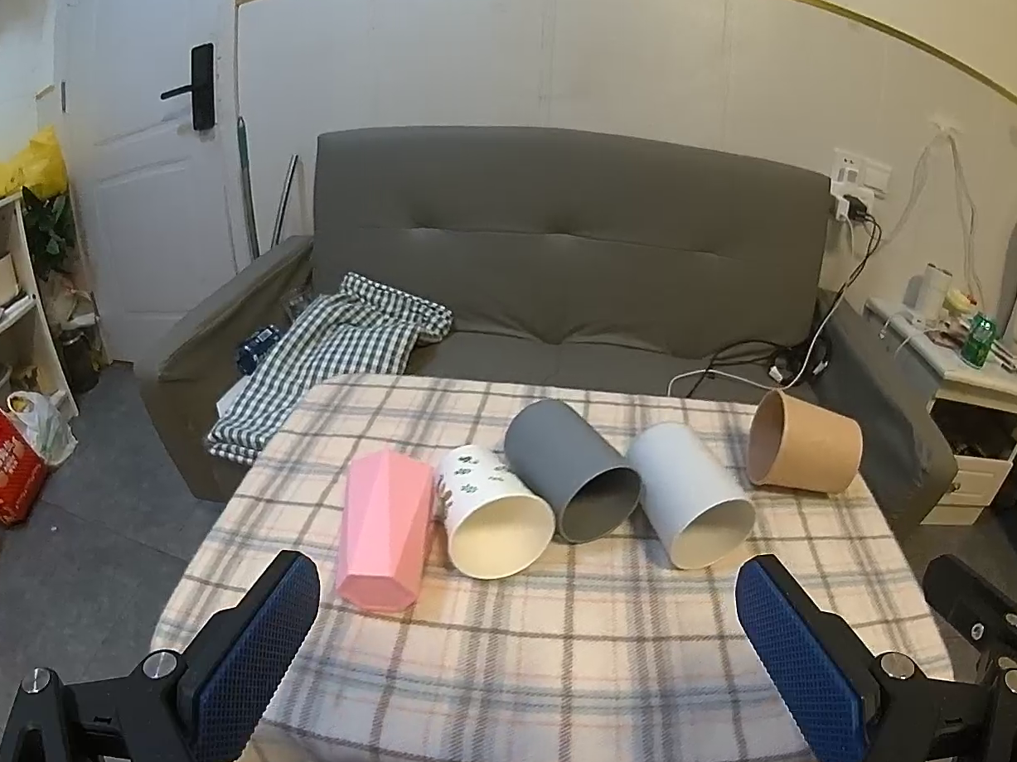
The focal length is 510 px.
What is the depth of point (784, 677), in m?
0.08
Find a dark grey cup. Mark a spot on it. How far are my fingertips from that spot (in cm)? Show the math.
Where the fingertips would meet: at (525, 546), depth ≈ 13.1 cm
Dark grey cup: at (570, 471), depth ≈ 34.2 cm
Ahead = object depth − fingertip depth = 34.2 − 13.1 = 21.1 cm
Right of the fingertips ≈ 3.0 cm
Down from the fingertips ≈ 0.4 cm
Distance = √(ahead² + right² + down²) = √(21.1² + 3.0² + 0.4²) = 21.3 cm
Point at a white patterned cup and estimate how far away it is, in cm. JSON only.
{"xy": [491, 513], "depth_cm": 32.6}
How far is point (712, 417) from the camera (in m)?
0.52
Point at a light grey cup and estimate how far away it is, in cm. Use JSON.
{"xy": [690, 496], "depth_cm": 32.7}
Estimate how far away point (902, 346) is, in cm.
93.2
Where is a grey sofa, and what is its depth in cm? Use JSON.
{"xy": [562, 275], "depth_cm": 103.9}
